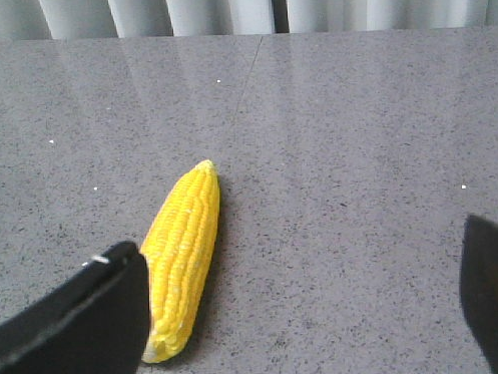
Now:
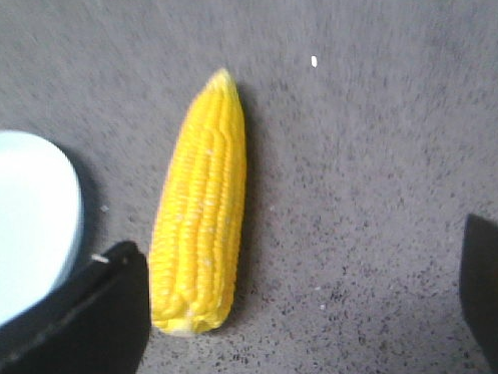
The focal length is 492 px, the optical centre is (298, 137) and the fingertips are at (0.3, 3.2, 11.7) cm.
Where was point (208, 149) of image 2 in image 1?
[189, 209]
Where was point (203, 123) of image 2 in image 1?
[187, 191]
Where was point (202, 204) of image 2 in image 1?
[178, 247]
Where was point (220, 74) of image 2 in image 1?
[205, 161]
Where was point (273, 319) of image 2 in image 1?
[222, 359]
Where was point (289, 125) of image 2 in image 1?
[256, 209]
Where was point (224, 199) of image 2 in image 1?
[196, 247]
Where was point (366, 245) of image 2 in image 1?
[310, 303]
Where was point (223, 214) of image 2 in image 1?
[194, 258]
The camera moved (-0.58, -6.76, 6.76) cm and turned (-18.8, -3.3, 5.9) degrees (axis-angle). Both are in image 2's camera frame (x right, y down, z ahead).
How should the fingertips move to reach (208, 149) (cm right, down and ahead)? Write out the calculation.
Match in image 1: (189, 209)
Lens distortion: small
Without the rotation = (189, 209) rotated by (18.8, 3.3, -5.9) degrees = (218, 56)
Parallax in y = 56 - 149 = -93 px
Pixels from centre = 56 - 137 = -81 px
Depth = (focal length · move down - pixels from centre · move ahead) / parallax = (492 · (-6.76) - (-81) · 6.76) / (-93) = (-3325.92 - (-547.56)) / (-93) = -2778.36 / (-93) = 29.9 cm
Right of the camera = (x - centre x) · depth / focal length = (208 - 298) · 29.9 / 492 = -5.5 cm
Down from the camera = (y - centre y) · depth / focal length = (149 - 137) · 29.9 / 492 = 0.7 cm
From the fingertips = (right, down, depth) - fingertips = (-5.5, 0.7, 29.9) - (0.3, 3.2, 11.7) = (-5.8, -2.5, 18.2) cm
Between the fingers? no
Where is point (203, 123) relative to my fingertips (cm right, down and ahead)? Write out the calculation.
Match in image 1: (187, 191)
Lens distortion: small
Without the rotation = (187, 191) rotated by (18.8, 3.3, -5.9) degrees = (213, 38)
Parallax in y = 38 - 123 = -85 px
Pixels from centre = 38 - 137 = -99 px
Depth = (focal length · move down - pixels from centre · move ahead) / parallax = (492 · (-6.76) - (-99) · 6.76) / (-85) = (-3325.92 - (-669.24)) / (-85) = -2656.68 / (-85) = 31.3 cm
Right of the camera = (x - centre x) · depth / focal length = (203 - 298) · 31.3 / 492 = -6.0 cm
Down from the camera = (y - centre y) · depth / focal length = (123 - 137) · 31.3 / 492 = -0.9 cm
From the fingertips = (right, down, depth) - fingertips = (-6.0, -0.9, 31.3) - (0.3, 3.2, 11.7) = (-6.3, -4.1, 19.6) cm
Between the fingers? no
